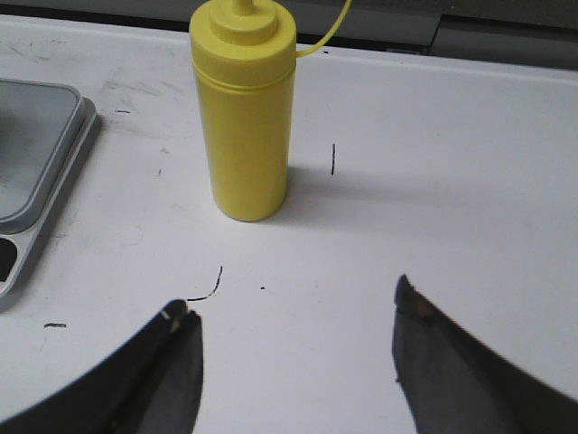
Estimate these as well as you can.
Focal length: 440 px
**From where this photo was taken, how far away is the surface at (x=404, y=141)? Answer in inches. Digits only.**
17.1

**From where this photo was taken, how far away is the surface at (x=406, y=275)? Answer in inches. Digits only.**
13.9

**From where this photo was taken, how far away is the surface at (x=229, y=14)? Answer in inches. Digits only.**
9.4

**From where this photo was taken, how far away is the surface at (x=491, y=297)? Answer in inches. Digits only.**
13.6

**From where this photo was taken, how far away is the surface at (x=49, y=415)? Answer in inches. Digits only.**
2.6

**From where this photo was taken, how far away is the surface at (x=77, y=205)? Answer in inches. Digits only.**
14.7

